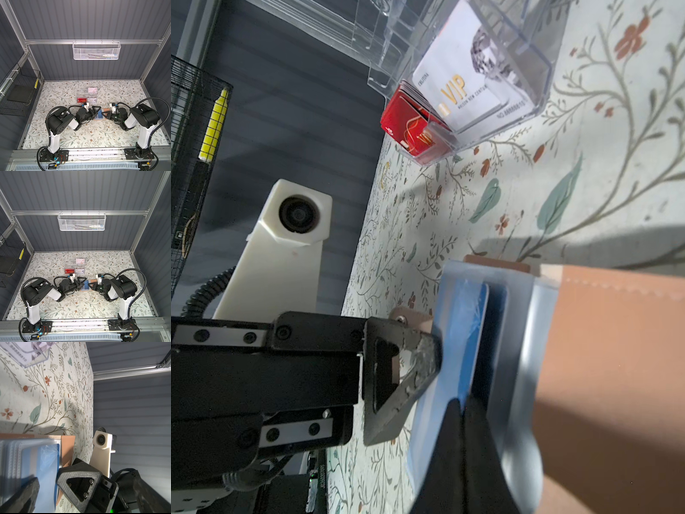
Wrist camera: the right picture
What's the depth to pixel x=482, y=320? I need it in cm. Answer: I'd say 10.3 centimetres.
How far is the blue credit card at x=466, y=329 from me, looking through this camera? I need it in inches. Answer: 4.4 inches or so.
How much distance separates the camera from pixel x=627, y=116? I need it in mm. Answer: Looks like 90 millimetres.
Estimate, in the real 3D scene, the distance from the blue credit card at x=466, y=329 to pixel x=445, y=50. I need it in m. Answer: Best guess: 0.138 metres.
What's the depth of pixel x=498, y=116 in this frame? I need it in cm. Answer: 16.1 centimetres.
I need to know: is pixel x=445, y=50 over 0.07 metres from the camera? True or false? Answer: True
